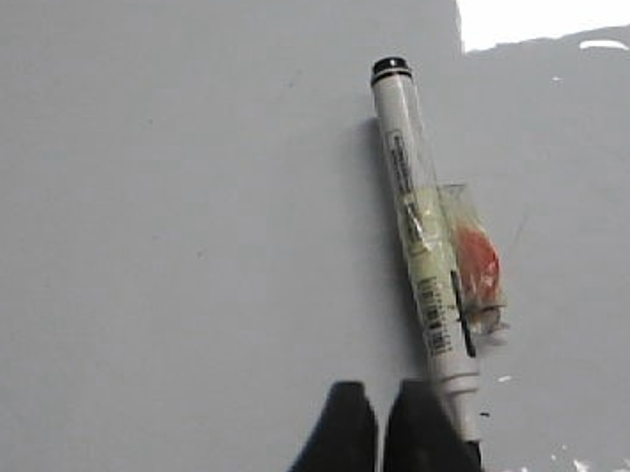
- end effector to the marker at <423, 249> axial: 156 millimetres
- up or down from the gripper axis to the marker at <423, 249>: down
